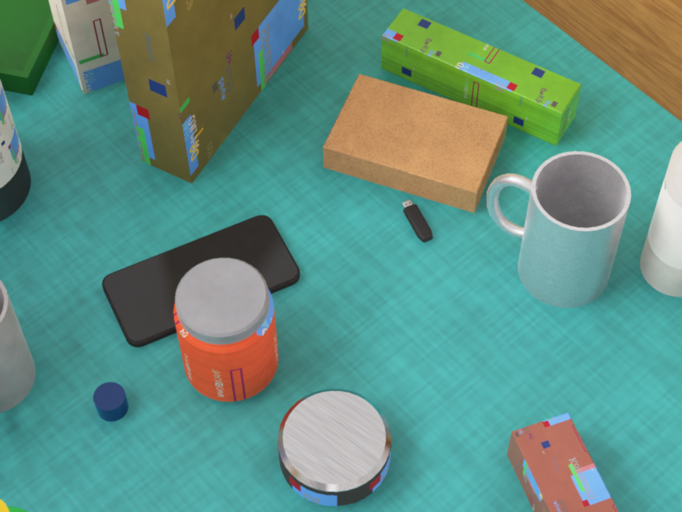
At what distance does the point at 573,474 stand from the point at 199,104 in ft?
1.409

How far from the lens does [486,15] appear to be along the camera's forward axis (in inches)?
52.44

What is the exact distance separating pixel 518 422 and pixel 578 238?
0.151m

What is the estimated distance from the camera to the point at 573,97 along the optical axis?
1218 mm

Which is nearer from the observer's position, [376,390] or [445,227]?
[376,390]

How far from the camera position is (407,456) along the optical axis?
1.080 meters

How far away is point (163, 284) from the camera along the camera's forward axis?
3.801ft

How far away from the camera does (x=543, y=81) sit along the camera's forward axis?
122.6 cm

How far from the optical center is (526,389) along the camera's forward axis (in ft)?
3.645

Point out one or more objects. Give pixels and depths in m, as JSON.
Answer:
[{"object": "jar", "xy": [226, 329], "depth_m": 1.024}, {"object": "box", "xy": [479, 75], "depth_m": 1.230}]

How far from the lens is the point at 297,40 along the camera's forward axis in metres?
1.310

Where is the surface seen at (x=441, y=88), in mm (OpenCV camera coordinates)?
(91, -151, 1270)

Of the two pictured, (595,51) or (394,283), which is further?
(595,51)

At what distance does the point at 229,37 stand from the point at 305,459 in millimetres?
362

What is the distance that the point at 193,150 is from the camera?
1.198 meters

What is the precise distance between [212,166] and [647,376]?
413 mm

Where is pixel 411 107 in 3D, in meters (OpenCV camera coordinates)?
(0.062, -0.129, 1.231)

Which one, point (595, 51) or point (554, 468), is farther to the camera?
point (595, 51)
